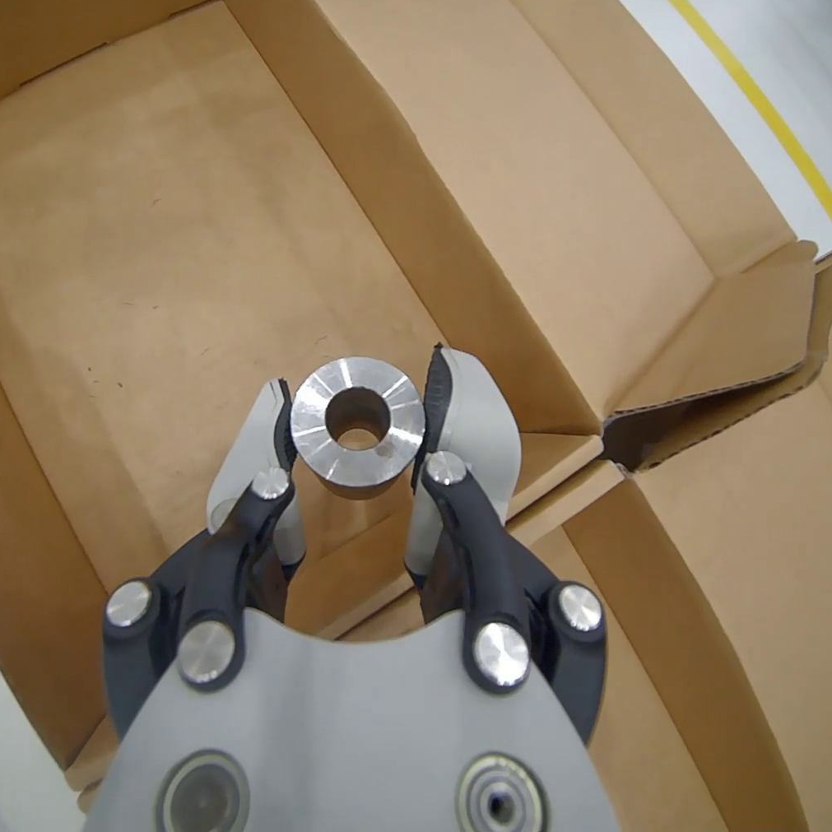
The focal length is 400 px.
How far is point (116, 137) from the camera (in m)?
0.20
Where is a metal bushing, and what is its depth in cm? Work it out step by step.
Location: (354, 387)
Opposite edges: (313, 374), (403, 471)
Size in pixels = √((403 - 313)² + (471 - 374)²) = 132 px
Actual size ≈ 3.7 cm
Distance from the camera = focal length · actual size / size in pixels = 400 · 3.7 / 132 = 11.2 cm
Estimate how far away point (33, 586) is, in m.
0.14
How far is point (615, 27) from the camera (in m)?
0.24
